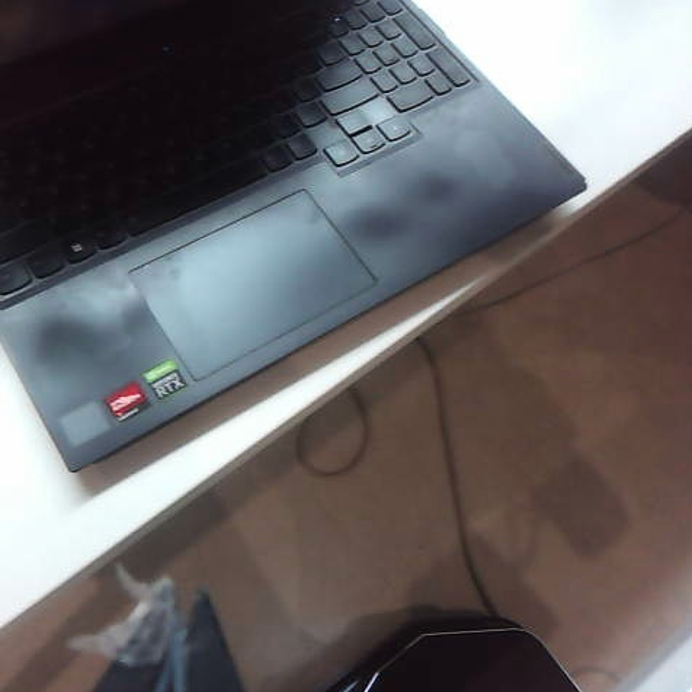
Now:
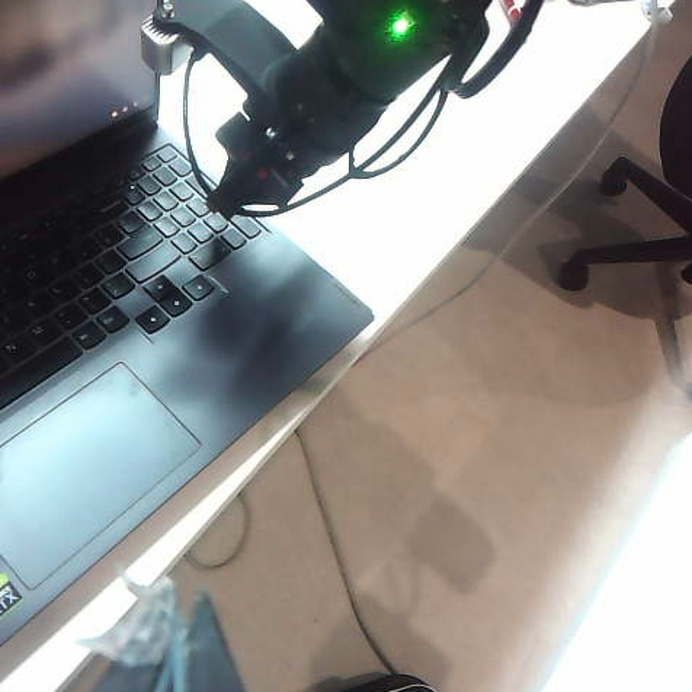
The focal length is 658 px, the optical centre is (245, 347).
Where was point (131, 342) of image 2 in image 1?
[317, 171]
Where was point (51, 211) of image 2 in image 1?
[252, 34]
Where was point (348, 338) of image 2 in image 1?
[552, 203]
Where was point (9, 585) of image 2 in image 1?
[176, 372]
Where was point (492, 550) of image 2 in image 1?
[625, 520]
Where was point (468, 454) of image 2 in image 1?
[618, 418]
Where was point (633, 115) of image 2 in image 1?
out of view
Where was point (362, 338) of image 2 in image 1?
[568, 208]
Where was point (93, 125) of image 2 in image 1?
out of view
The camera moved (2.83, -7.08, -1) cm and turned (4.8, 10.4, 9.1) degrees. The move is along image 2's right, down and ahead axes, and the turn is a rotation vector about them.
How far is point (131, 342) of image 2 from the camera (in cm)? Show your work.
Same point in image 1: (317, 171)
Lens distortion: small
Corrected for the turn = (317, 171) rotated by (-4.8, -10.4, -9.1) degrees = (173, 229)
Parallax in y = 229 - 342 = -113 px
Pixels from centre = 229 - 347 = -118 px
Depth = (focal length * move down - pixels from centre * move ahead) / parallax = (658 * (-7.08) - (-118) * (-1)) / (-113) = (-4658.64 - 118) / (-113) = -4776.64 / (-113) = 42.3 cm
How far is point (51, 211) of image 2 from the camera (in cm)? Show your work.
Same point in image 1: (252, 34)
Lens distortion: small
Corrected for the turn = (252, 34) rotated by (-4.8, -10.4, -9.1) degrees = (89, 105)
Parallax in y = 105 - 211 = -106 px
Pixels from centre = 105 - 347 = -242 px
Depth = (focal length * move down - pixels from centre * move ahead) / parallax = (658 * (-7.08) - (-242) * (-1)) / (-106) = (-4658.64 - 242) / (-106) = -4900.64 / (-106) = 46.2 cm
